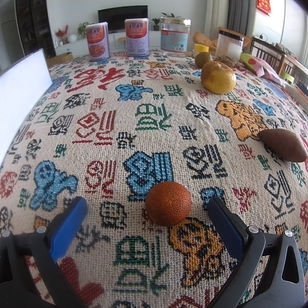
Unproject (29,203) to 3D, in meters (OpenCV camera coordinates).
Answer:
(-0.124, 0.050, 0.100)

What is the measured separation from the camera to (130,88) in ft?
0.738

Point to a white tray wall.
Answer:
[1, 113]

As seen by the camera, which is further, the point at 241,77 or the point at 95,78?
the point at 241,77

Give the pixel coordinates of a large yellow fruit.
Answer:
(218, 77)

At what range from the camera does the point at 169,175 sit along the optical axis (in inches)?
5.08

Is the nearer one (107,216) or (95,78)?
(107,216)

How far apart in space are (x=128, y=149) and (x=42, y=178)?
9.9cm

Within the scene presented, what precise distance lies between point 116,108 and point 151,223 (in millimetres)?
152

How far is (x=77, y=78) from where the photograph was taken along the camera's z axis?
0.264m

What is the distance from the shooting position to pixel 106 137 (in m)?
0.156

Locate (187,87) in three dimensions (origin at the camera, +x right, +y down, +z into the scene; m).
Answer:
(0.060, -0.116, 0.231)

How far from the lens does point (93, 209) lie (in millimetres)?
107

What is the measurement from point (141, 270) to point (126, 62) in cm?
40.1

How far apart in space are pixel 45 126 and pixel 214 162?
8.86 inches

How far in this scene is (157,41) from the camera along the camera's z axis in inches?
80.40

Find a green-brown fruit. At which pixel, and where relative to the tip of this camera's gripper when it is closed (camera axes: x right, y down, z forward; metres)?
(203,59), offset (0.128, -0.263, 0.154)

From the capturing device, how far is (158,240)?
95 millimetres

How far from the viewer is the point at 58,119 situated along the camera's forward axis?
177 mm

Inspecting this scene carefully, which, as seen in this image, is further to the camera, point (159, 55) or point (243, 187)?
point (159, 55)

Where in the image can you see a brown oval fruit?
(284, 145)

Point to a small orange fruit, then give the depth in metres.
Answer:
(167, 204), 0.087 metres
